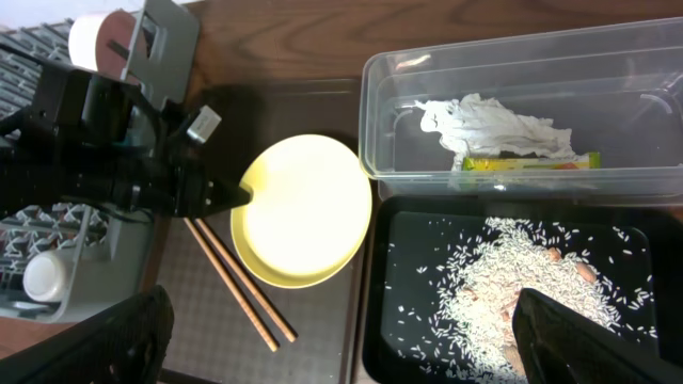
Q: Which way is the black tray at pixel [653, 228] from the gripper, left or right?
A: Confirmed: right.
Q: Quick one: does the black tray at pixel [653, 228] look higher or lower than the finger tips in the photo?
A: In the photo, the black tray at pixel [653, 228] appears higher than the finger tips.
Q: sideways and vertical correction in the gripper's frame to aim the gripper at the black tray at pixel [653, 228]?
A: Shift 29.8 centimeters to the right and 9.7 centimeters down.
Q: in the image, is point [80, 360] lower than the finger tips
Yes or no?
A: Yes.
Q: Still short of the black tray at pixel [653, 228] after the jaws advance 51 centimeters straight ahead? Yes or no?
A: No.
